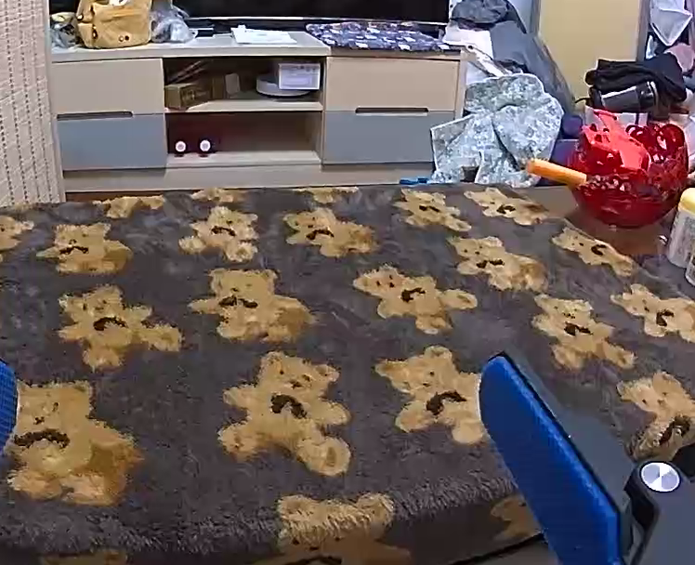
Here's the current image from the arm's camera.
Q: What's the depth to the surface at 557,33? Tell me briefly.
A: The z-distance from the camera to the surface at 557,33 is 198.7 cm.
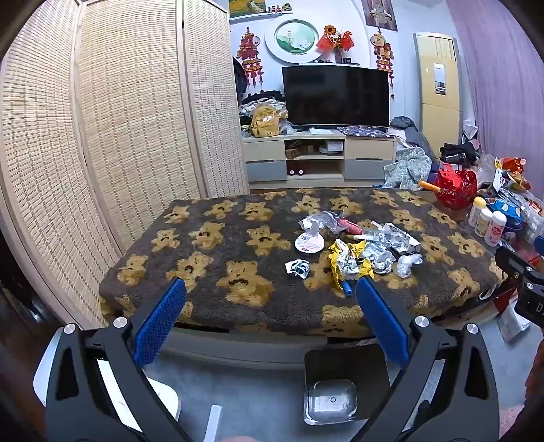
Q: What's the depth to the surface at 436,134? Tell me briefly.
A: The z-distance from the camera to the surface at 436,134 is 145.8 cm.
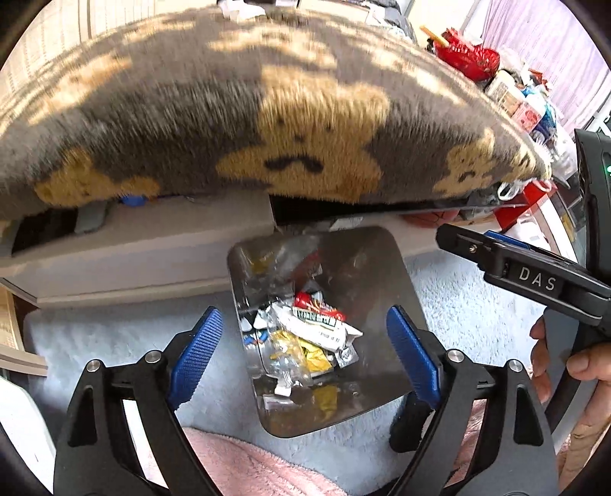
Q: What's the depth to the surface at 279,246? Tell me briefly.
A: The z-distance from the camera to the surface at 279,246 is 23.7 cm.
